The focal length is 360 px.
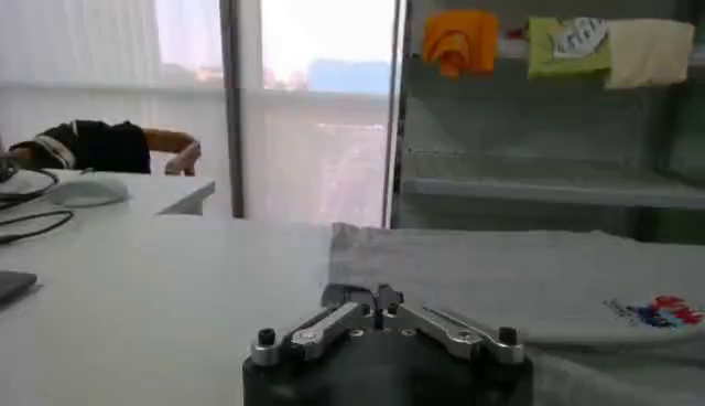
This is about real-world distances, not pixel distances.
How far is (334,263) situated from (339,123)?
50.57 inches

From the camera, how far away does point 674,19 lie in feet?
3.946

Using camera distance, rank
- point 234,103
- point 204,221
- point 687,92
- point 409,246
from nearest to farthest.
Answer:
point 409,246 < point 204,221 < point 687,92 < point 234,103

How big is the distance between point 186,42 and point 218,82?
20.9 centimetres

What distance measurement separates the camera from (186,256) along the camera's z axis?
1.277ft

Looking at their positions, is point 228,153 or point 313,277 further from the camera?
point 228,153

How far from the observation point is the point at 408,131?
4.444 feet

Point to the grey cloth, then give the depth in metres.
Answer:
(496, 270), 0.383 metres

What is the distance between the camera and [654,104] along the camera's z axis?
49.61 inches

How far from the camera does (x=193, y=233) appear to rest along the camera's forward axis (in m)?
0.448

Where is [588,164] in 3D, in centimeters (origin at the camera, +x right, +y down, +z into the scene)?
(82.9, -15.0, 127.2)

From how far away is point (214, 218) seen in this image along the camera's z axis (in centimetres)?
49.4

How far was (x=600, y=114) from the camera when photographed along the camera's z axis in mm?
1289

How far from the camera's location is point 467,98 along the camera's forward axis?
4.289 feet

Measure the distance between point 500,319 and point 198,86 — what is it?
1679mm

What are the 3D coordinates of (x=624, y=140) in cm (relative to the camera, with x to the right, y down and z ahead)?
(98.2, -24.3, 130.8)

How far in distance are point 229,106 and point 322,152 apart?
0.456 meters

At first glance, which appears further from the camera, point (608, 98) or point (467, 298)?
point (608, 98)
